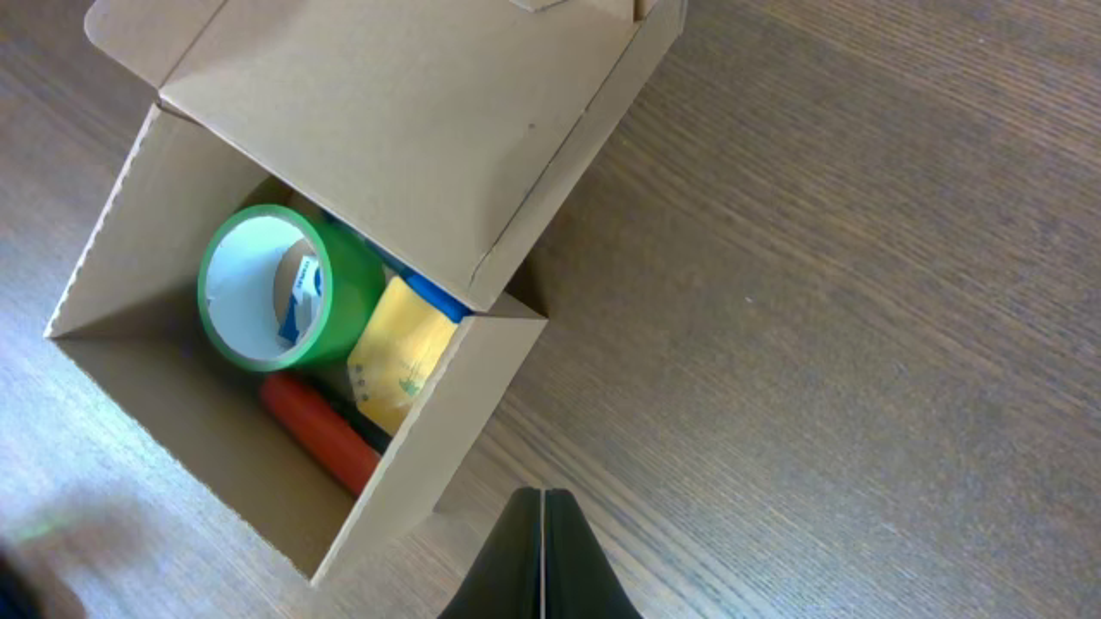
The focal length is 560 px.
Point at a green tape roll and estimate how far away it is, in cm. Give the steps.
Pixel: (265, 229)
Edges: (202, 267), (365, 320)
Size in pixels = √((365 - 202)² + (320 - 267)²) = 171 px
Real size ≈ 9.5 cm
Depth = focal length × real size / size in pixels = 560 × 9.5 / 171 = 31.1 cm
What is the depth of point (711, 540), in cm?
27.9
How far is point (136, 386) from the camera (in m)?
0.278
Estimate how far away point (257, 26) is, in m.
0.254
